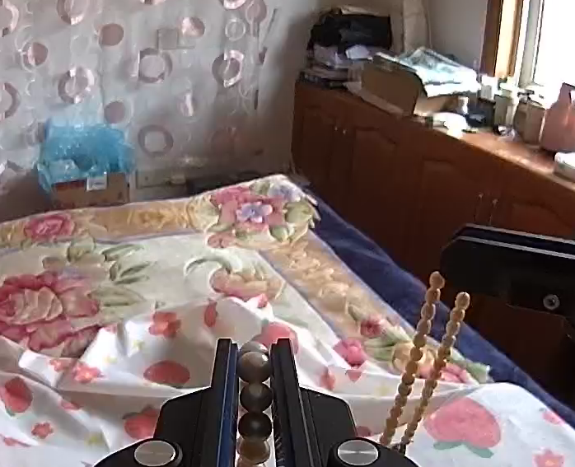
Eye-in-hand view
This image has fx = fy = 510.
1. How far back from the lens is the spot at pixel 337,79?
6.9 feet
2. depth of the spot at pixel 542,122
5.1 feet
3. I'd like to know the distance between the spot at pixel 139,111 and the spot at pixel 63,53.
1.3 feet
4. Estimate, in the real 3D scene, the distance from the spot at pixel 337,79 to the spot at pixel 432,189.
2.4 feet
